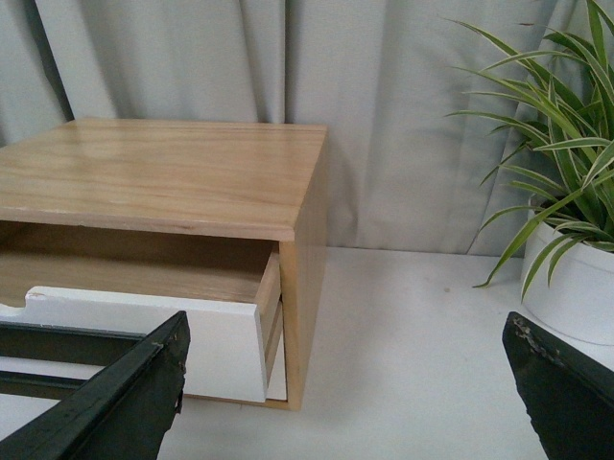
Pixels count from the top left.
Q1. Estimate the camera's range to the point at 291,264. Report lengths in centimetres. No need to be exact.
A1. Looks like 28 centimetres.

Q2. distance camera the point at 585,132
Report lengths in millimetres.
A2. About 408 millimetres from the camera.

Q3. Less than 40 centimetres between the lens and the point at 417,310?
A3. no

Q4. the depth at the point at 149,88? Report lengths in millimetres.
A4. It's 518 millimetres away.

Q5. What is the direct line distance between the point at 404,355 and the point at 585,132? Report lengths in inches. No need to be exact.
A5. Just about 12 inches.

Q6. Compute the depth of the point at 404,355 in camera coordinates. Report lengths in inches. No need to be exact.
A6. It's about 17 inches away.

